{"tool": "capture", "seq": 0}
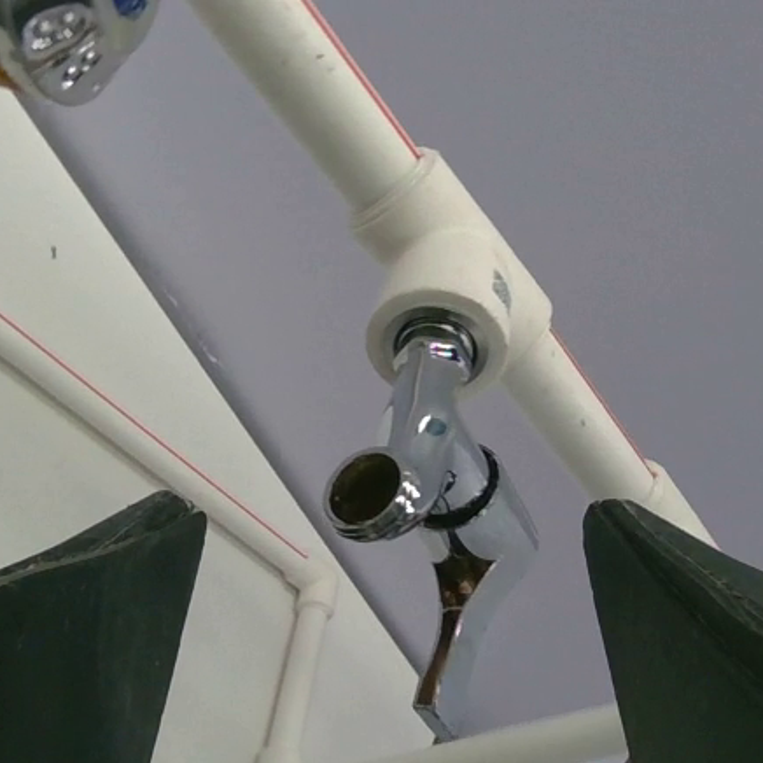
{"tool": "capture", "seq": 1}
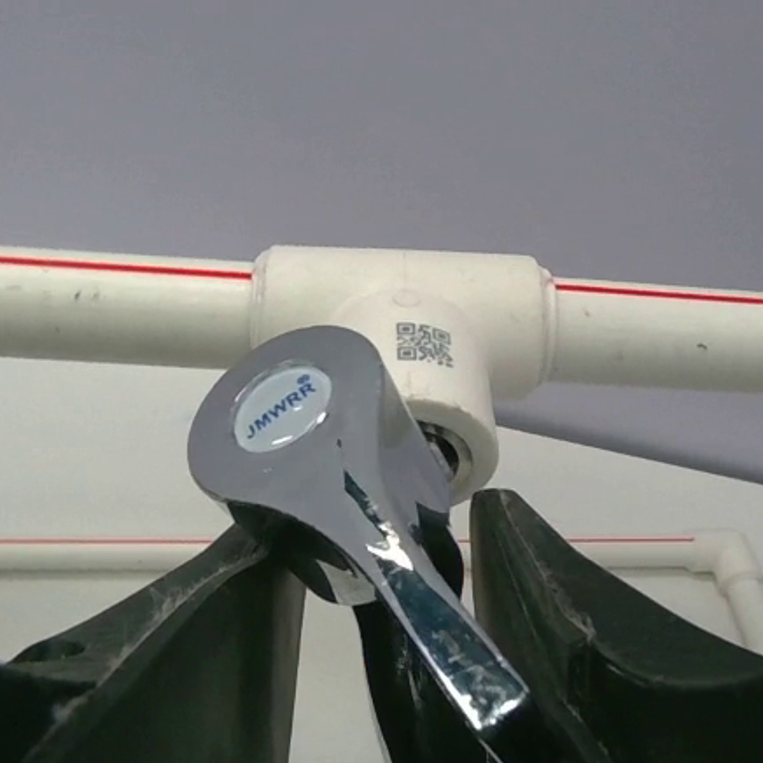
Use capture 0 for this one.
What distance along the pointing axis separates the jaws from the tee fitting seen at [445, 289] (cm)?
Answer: Approximately 6.1 cm.
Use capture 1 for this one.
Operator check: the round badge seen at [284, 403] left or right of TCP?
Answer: Left!
